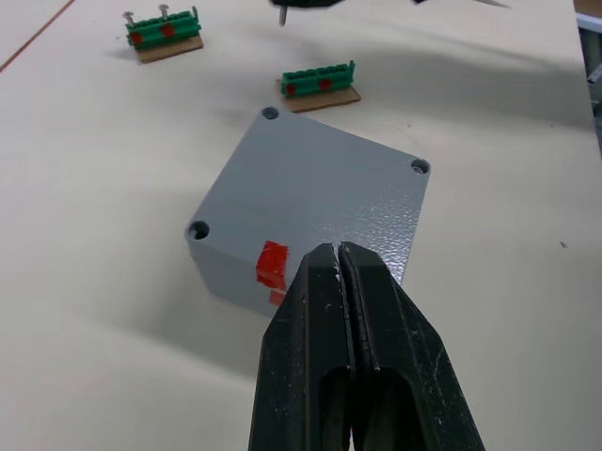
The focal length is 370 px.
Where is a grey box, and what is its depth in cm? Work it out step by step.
Pixel: (306, 203)
Endpoints: (210, 190), (407, 260)
Size in pixels = √((407 - 210)² + (260 - 190)²) = 209 px
Real size ≈ 7.3 cm
Distance from the camera = focal length · real size / size in pixels = 370 · 7.3 / 209 = 12.9 cm
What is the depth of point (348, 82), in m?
0.242
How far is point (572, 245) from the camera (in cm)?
21.4
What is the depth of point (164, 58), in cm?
25.9
